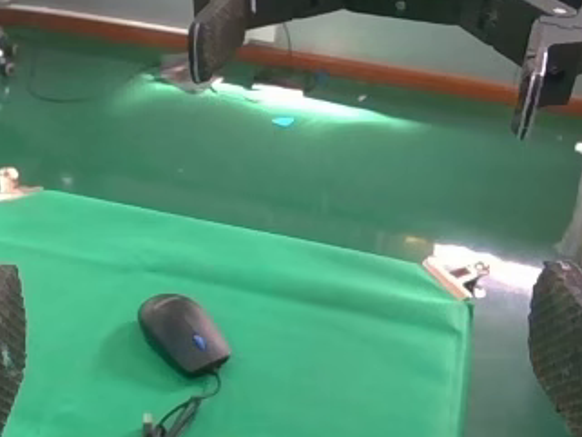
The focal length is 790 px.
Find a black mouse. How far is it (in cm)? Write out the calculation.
Position in the image: (185, 330)
Edge pixels: (160, 356), (206, 310)
Size in pixels = sqrt((206 - 160)**2 + (356 - 310)**2) = 65 px
Actual size ~ 6.6 cm
Depth = focal length * actual size / size in pixels = 790 * 6.6 / 65 = 80.2 cm
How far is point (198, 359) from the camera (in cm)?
74.1
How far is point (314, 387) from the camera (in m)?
0.74
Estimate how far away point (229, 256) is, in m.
0.90
